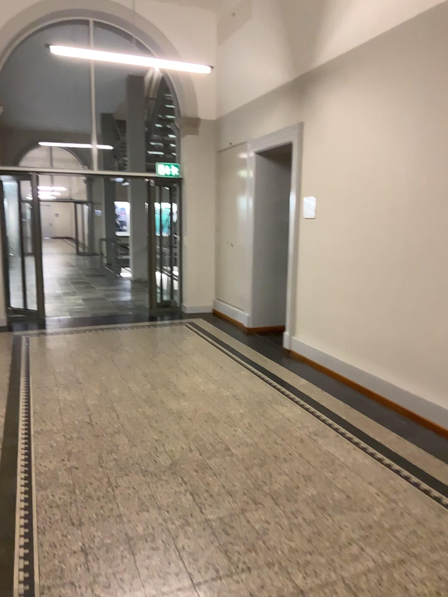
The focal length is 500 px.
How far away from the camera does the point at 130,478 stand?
2916mm

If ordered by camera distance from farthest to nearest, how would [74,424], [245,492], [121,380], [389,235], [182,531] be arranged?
[121,380]
[389,235]
[74,424]
[245,492]
[182,531]

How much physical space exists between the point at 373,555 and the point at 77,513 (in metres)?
1.47

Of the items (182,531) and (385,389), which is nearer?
(182,531)

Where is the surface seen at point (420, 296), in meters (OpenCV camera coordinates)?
(1.48, 0.03, 3.74)

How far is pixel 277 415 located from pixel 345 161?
2384mm

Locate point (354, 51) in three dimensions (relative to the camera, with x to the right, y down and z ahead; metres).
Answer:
(1.16, -2.13, 4.38)

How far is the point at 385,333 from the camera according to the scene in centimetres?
415

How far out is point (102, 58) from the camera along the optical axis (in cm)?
444

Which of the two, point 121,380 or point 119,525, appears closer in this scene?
point 119,525

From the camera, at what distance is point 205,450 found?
329 cm

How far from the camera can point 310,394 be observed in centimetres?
436

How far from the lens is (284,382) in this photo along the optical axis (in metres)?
4.66

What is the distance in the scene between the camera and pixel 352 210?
14.8ft

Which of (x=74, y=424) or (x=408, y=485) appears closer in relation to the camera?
(x=408, y=485)

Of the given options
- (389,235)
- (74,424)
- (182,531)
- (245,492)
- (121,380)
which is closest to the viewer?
(182,531)

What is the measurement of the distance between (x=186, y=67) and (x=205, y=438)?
351 cm

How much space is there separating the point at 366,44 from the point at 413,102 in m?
0.87

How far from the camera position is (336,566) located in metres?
2.19

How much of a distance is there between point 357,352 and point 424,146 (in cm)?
187

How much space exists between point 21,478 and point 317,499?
1.71 meters

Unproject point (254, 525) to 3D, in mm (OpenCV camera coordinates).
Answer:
(157, 1169, 2490)

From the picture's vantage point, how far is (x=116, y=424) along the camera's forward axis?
145 inches
